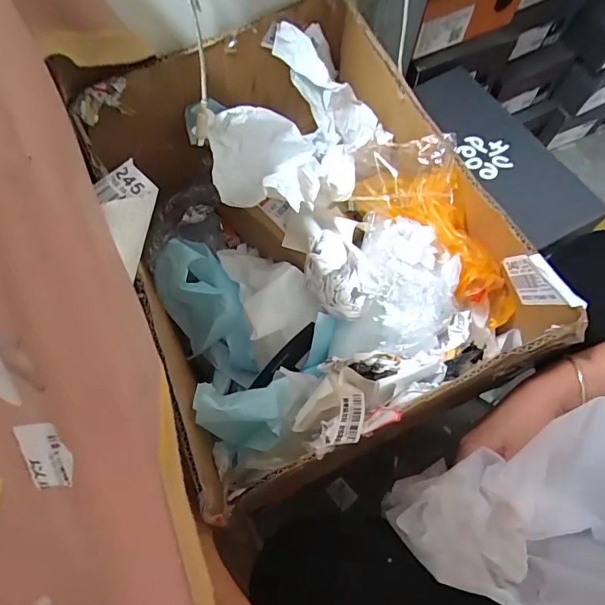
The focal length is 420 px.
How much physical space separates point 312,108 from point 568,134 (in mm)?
723

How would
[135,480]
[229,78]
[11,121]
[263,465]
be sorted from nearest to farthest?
[135,480] → [11,121] → [263,465] → [229,78]

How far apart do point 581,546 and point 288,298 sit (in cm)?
34.2

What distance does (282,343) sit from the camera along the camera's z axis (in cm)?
42.9

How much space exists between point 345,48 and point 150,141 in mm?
261

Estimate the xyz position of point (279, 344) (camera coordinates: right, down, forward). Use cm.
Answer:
(-2.5, 4.5, 42.9)

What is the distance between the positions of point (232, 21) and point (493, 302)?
41.0 centimetres

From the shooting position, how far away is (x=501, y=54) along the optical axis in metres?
0.707

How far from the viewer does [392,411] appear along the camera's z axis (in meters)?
0.320

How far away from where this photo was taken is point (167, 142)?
523 millimetres

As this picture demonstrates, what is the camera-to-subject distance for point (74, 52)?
389mm

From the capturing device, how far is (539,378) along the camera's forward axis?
40.5 centimetres

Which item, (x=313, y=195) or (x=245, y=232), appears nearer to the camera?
(x=313, y=195)

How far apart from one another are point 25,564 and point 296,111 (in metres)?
0.538

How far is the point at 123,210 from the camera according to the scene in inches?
8.27

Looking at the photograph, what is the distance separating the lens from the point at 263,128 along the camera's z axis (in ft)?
1.530

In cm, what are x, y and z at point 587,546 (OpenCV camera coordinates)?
(24.1, 20.9, 35.6)

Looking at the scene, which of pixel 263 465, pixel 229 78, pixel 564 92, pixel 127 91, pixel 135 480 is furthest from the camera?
pixel 564 92

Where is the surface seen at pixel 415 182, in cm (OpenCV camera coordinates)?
(10.7, -11.3, 43.9)

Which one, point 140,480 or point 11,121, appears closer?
point 140,480

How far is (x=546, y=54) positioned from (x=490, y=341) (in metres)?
0.657

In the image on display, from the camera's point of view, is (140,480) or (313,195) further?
(313,195)

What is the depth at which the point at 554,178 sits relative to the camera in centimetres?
62.6
